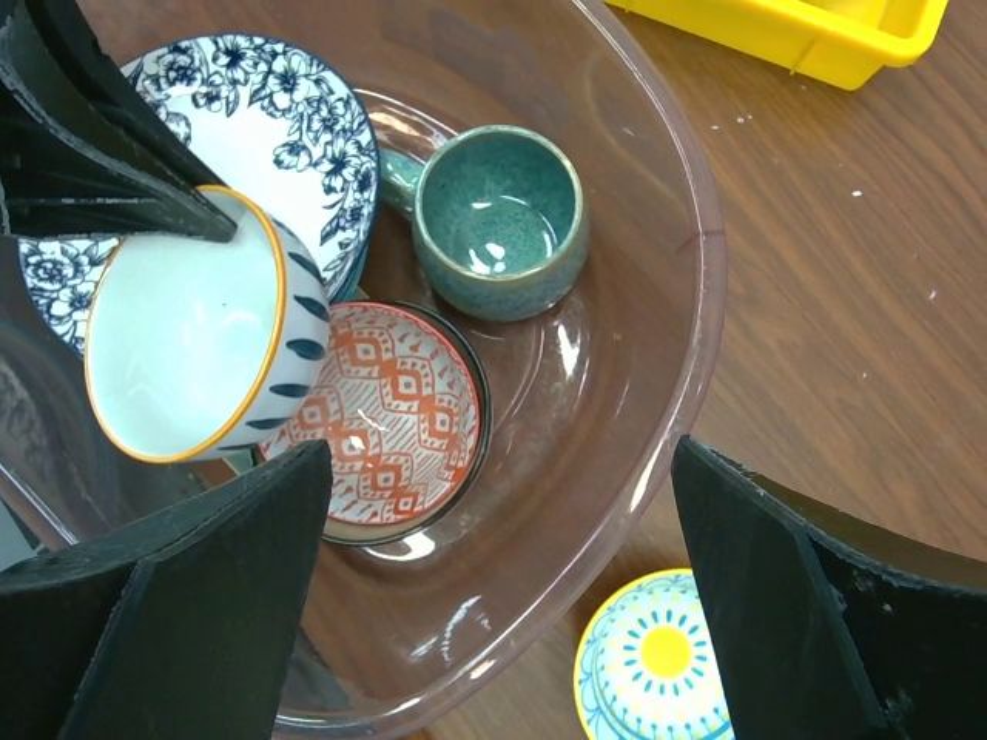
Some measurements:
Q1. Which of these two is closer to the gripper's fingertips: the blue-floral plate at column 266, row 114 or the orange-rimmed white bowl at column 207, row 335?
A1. The orange-rimmed white bowl

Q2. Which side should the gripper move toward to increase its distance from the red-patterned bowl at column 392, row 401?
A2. Right

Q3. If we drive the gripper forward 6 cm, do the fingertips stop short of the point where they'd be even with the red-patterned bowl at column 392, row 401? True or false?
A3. True

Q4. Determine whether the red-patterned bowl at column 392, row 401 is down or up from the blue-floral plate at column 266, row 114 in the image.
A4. Down

